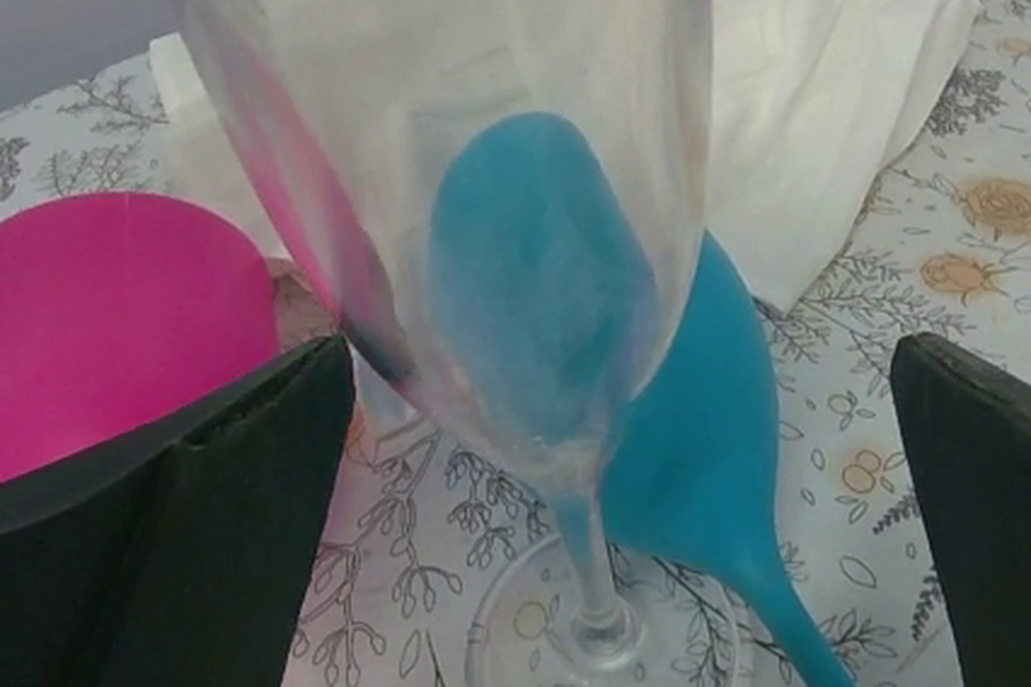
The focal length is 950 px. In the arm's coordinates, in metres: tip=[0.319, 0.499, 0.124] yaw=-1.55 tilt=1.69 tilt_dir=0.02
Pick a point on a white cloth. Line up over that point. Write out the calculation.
White cloth: at (848, 8)
Going straight down, the gripper lands at: (663, 657)
Offset right in the picture ≈ 0.073 m
Offset up in the picture ≈ 0.214 m
Picture right, in the arm's axes = (cos(yaw), sin(yaw)) = (cos(-1.55), sin(-1.55)) = (0.021, -1.000)
Picture up, in the arm's axes = (-sin(yaw), cos(yaw)) = (1.000, 0.021)
Move = offset right × picture right + offset up × picture up = 0.073 × (0.021, -1.000) + 0.214 × (1.000, 0.021) = (0.216, -0.069) m
New position = tip + move = (0.319, 0.499) + (0.216, -0.069) = (0.535, 0.430) m
Length of the move = √(0.216² + (-0.069)²) = 0.227 m
Already lined up (within 0.02 m)? 0.227 ≥ 0.02, so no
